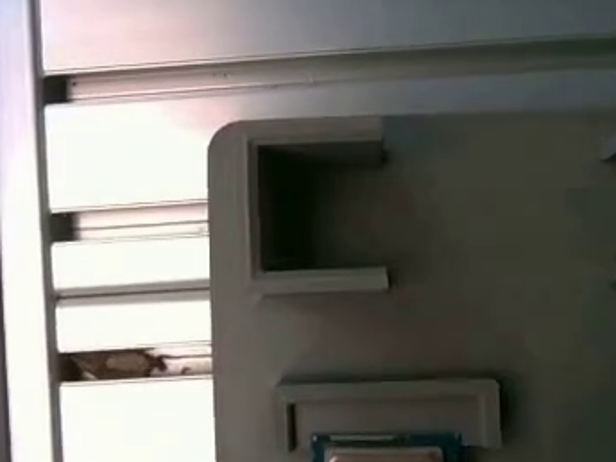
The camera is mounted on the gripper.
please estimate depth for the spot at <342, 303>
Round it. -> 19cm
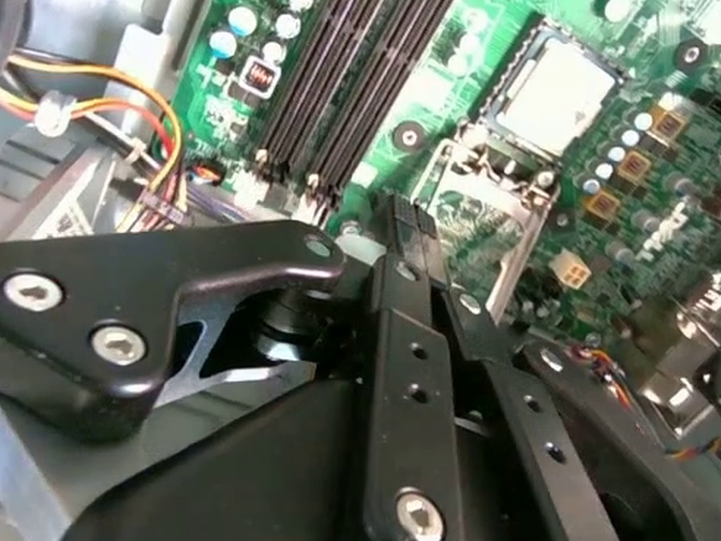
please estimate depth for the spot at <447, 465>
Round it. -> 7cm
